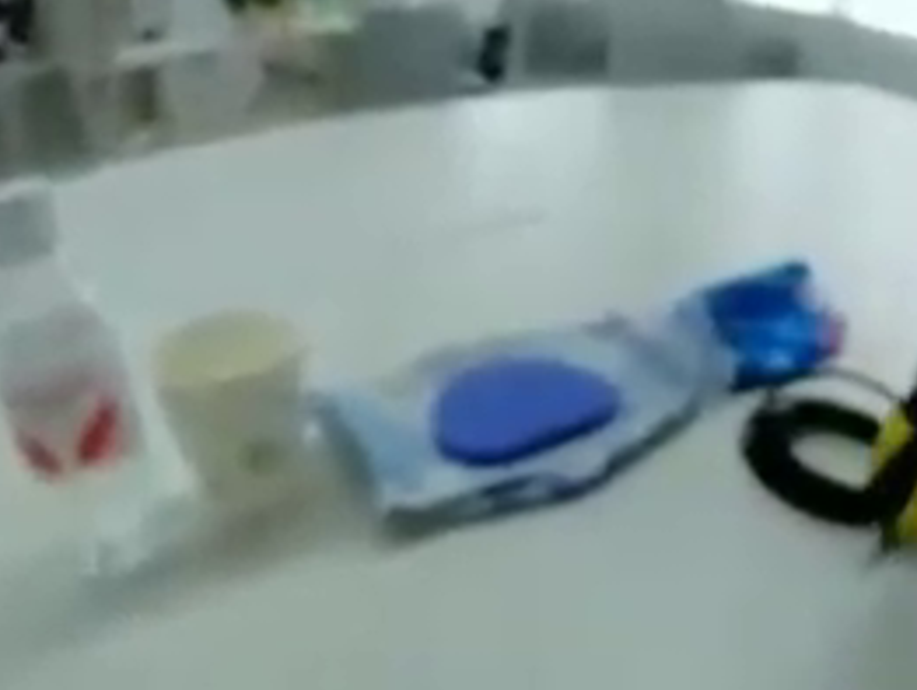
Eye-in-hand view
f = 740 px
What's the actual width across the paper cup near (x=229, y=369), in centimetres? roughly 6.0 cm
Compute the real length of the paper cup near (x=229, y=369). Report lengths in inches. roughly 3.7 in
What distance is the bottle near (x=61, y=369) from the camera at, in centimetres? roughly 26.5 cm
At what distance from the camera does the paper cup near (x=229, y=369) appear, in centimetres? roughly 31.5 cm
